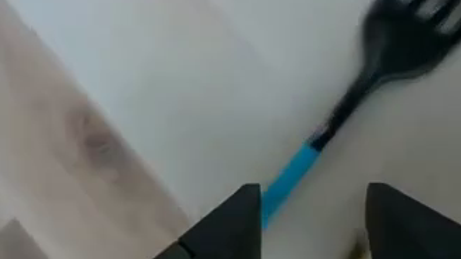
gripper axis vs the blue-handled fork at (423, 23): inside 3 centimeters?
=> no
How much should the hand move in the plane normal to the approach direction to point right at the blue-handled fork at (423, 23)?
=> right by 2.6 centimeters / up by 4.1 centimeters
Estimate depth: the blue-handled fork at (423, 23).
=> 10.8 centimeters
